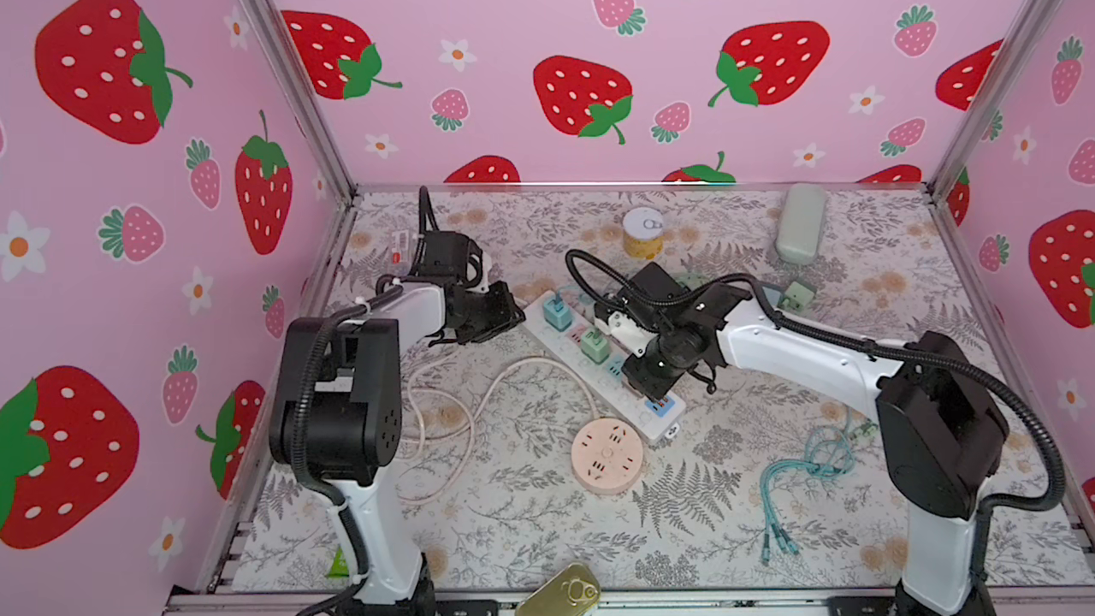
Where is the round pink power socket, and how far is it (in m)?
(607, 454), 0.873 m
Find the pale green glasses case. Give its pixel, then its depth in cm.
(802, 216), 116.2 cm
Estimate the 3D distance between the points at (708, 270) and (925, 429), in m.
0.642
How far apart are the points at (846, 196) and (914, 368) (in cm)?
75.3
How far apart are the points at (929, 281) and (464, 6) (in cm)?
91.7
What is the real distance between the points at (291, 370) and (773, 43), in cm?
87.0
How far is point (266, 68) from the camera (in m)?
1.016
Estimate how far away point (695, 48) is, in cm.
105.1
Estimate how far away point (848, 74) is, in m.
1.093
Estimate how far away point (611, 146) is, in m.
1.202
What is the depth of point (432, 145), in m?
1.196
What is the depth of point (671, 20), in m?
1.012
